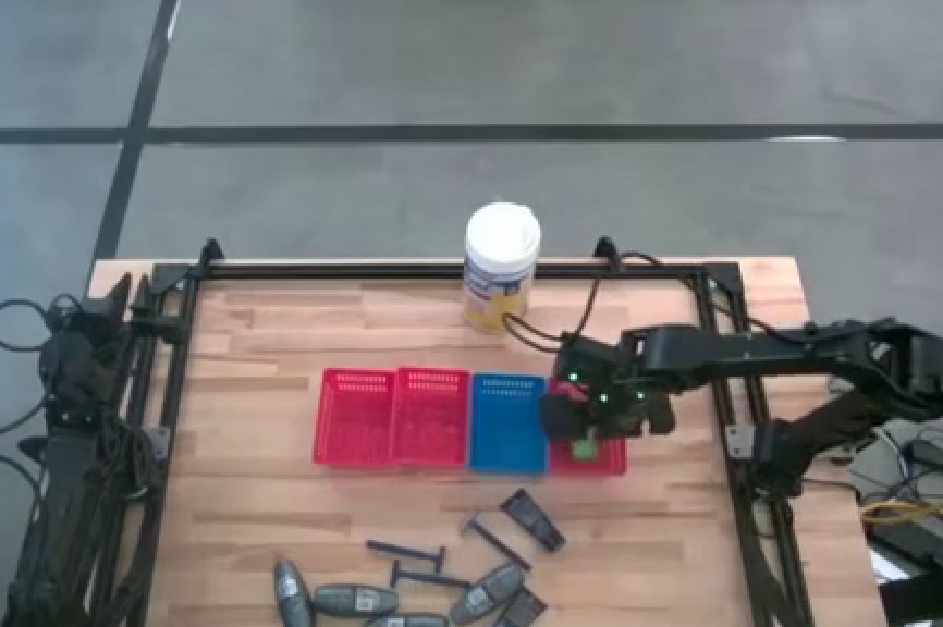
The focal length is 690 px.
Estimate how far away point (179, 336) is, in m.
0.939
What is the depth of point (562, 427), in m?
0.915
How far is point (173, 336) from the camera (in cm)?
93.5
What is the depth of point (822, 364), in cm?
69.1
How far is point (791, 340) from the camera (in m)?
0.710
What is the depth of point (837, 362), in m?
0.674
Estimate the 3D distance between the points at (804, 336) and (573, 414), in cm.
30.4
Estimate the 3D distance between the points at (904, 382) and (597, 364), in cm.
30.8
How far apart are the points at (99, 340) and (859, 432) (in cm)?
93.2
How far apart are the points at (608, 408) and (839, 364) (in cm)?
28.3
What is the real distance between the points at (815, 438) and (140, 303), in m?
0.890
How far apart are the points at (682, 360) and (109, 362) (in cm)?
71.0
